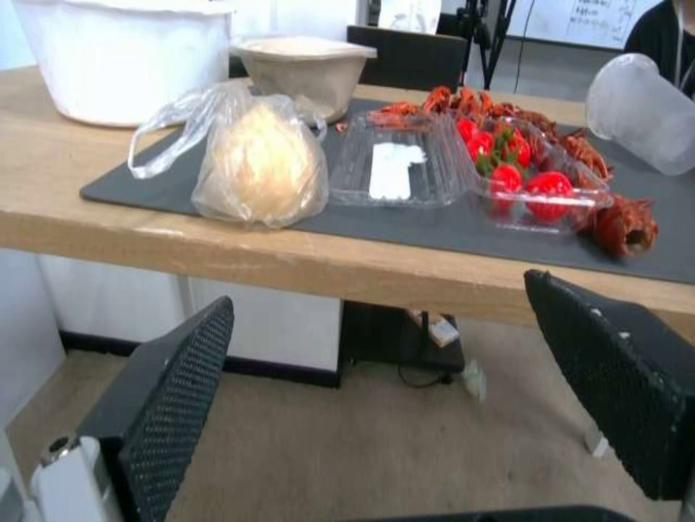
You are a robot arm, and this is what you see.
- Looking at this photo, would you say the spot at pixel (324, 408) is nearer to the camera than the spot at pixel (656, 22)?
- Yep
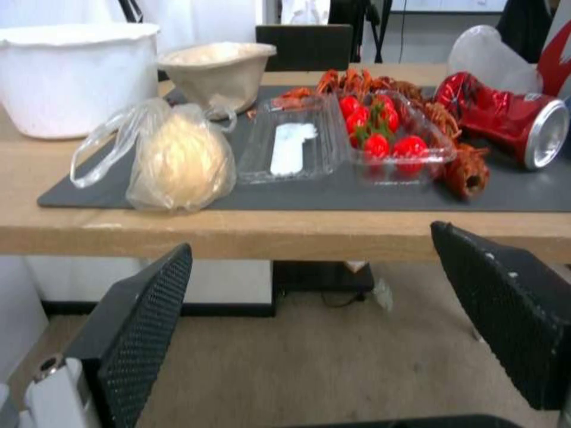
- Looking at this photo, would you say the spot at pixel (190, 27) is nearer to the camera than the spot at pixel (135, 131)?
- Nope
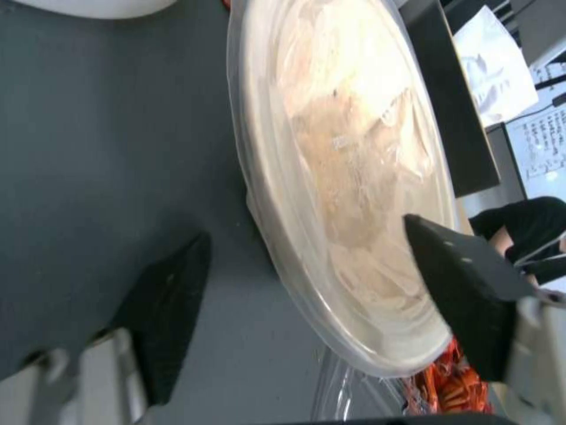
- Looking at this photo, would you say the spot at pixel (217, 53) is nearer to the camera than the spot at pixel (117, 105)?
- Nope
